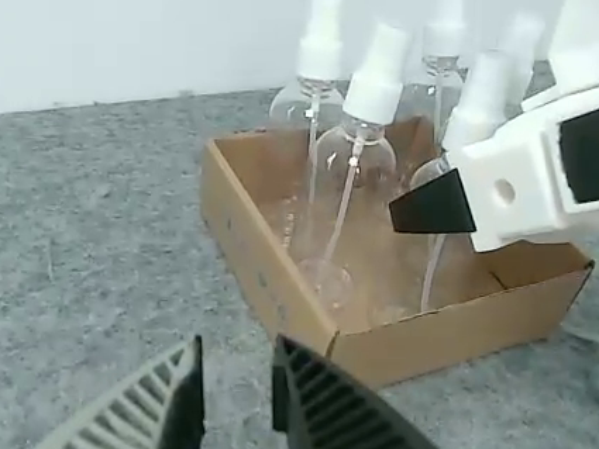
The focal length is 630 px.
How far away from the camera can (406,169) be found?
0.435 metres

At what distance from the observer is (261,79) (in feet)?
1.776

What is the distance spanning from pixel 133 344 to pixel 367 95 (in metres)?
0.160

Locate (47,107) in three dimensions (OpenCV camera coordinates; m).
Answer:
(-0.187, -0.086, 0.468)

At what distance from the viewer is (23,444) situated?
25.4 cm

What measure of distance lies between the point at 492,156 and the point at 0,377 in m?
0.226

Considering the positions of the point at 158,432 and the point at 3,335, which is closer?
the point at 158,432

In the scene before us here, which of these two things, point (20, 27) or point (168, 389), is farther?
point (20, 27)

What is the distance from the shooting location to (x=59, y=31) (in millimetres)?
442

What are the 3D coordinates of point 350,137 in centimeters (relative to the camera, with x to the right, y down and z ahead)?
(2.3, -3.9, 28.8)

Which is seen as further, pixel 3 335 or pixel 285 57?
pixel 285 57

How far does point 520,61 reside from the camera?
307mm

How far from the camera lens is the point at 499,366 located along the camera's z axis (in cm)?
33.0

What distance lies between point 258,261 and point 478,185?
13.0 centimetres

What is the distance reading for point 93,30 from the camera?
0.452 meters

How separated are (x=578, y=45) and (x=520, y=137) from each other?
0.151 ft

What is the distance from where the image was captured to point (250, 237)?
31.9 centimetres

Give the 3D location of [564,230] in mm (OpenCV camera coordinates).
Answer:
(82, 2, 201)

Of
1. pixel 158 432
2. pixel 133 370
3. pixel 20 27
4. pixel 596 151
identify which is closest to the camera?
pixel 158 432

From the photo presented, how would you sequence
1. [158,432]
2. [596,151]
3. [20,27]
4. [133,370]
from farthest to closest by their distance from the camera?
[20,27] → [133,370] → [596,151] → [158,432]

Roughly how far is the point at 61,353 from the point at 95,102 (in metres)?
0.249

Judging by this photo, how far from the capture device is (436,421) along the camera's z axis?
295mm

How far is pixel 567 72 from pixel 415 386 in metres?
0.161
